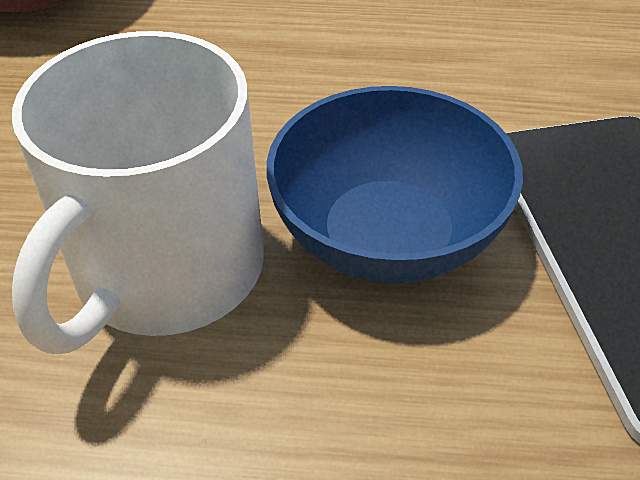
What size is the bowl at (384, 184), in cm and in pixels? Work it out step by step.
Physical size ≈ 9.4 cm
Edges: (268, 184), (521, 184)
Size in pixels = 521 - 268 = 253 px
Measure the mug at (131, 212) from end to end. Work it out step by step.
Physical size ≈ 11.0 cm
Edges: (113, 35), (144, 334)
Size in pixels = √((144 - 113)² + (334 - 35)²) = 301 px
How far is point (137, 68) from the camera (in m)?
0.30
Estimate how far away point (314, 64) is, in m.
0.41
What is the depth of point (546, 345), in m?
0.29
